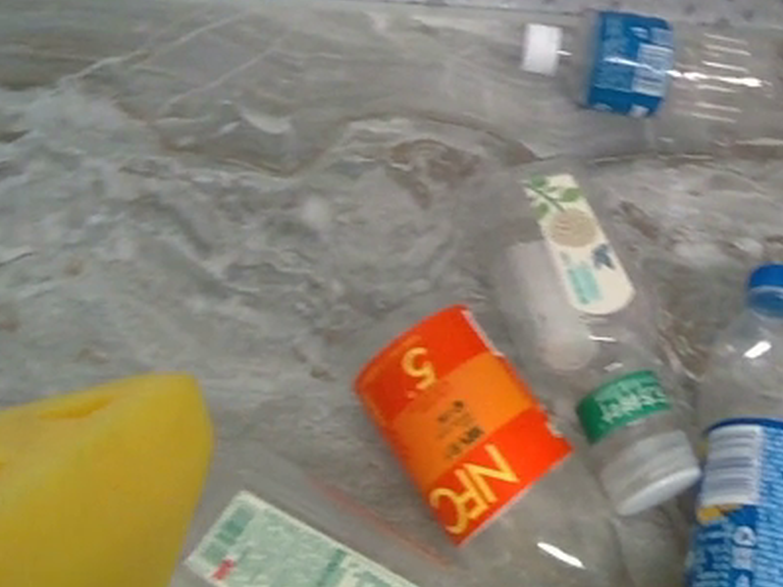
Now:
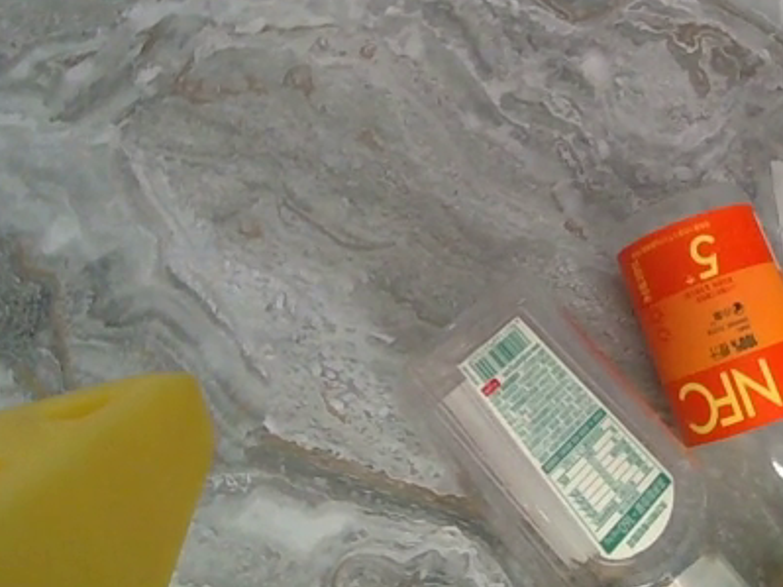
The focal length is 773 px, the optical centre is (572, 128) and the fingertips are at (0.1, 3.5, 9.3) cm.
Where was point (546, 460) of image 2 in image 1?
out of view
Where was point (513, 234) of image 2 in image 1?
[258, 401]
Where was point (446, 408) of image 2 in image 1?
out of view
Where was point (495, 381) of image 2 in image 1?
[227, 562]
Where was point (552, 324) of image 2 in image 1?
[285, 483]
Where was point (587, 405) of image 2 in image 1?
[325, 551]
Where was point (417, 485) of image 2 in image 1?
out of view
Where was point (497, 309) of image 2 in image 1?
[220, 488]
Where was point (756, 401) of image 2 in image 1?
[494, 486]
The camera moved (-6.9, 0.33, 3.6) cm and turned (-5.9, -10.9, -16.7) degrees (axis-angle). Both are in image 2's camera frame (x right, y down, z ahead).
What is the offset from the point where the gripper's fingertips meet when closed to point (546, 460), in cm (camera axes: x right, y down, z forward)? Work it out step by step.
Same point in image 1: out of view, so can't triangulate
Estimated depth ≈ 23.0 cm
Right of the camera = (x - centre x) × depth / focal length = (546 - 572) × 23.0 / 773 = -0.8 cm
Down from the camera = (y - centre y) × depth / focal length = (460 - 128) × 23.0 / 773 = 9.9 cm
From the fingertips = (right, down, depth) - fingertips = (-0.8, 9.9, 23.0) - (0.1, 3.5, 9.3) = (-0.9, 6.4, 13.7) cm
If I closed now, would that point be between the fingertips? no
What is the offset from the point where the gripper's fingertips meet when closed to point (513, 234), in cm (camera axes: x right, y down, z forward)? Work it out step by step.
Same point in image 1: (258, 401)
Lens distortion: small
With the camera's turn undone = (258, 401) rotated by (5.9, 10.9, 16.7) degrees = (375, 230)
Disparity in x = 375 - 513 = -138 px
Pixels from centre = 375 - 572 = -197 px
Depth = (focal length × move right - pixels from centre × move ahead) / disparity = (773 × (-6.9) - (-197) × 3.6) / (-138) = (-5333.7 - (-709.2)) / (-138) = -4624.5 / (-138) = 33.5 cm
Right of the camera = (x - centre x) × depth / focal length = (513 - 572) × 33.5 / 773 = -2.6 cm
Down from the camera = (y - centre y) × depth / focal length = (234 - 128) × 33.5 / 773 = 4.6 cm
From the fingertips = (right, down, depth) - fingertips = (-2.6, 4.6, 33.5) - (0.1, 3.5, 9.3) = (-2.7, 1.1, 24.2) cm
If I closed now, would that point be between the fingertips? no
